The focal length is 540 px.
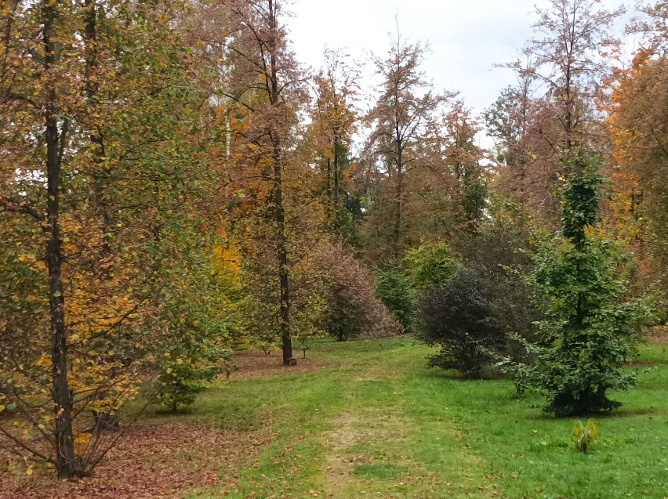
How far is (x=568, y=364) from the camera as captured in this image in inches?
371

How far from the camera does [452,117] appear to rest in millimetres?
38719

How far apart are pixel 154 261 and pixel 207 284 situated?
6.13 ft

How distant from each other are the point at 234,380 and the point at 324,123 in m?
21.1

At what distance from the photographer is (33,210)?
6.71 meters

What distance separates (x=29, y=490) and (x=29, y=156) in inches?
165

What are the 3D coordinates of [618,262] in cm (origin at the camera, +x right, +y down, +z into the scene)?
(517, 23, 975)

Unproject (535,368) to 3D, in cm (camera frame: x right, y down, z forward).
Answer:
(366, 216, 976)

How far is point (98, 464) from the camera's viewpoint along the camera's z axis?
8.09 meters

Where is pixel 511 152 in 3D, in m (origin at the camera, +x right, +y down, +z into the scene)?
(11.87, -6.50, 35.94)

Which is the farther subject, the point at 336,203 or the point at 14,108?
the point at 336,203

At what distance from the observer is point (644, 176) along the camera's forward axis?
1631cm

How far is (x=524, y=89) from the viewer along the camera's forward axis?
96.0ft

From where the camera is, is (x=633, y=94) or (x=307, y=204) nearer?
(x=633, y=94)

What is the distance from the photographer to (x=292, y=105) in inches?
735

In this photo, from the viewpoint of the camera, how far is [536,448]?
7.59 meters

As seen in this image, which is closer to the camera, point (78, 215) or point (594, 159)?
point (78, 215)

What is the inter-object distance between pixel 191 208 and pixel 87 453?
3.77 metres

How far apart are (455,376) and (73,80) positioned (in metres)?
13.3

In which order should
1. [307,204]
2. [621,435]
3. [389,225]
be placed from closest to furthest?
[621,435]
[307,204]
[389,225]

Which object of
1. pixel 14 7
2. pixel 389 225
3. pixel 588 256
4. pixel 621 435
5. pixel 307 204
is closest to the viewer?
pixel 14 7

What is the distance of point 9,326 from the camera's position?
657cm

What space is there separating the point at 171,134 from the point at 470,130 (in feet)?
111
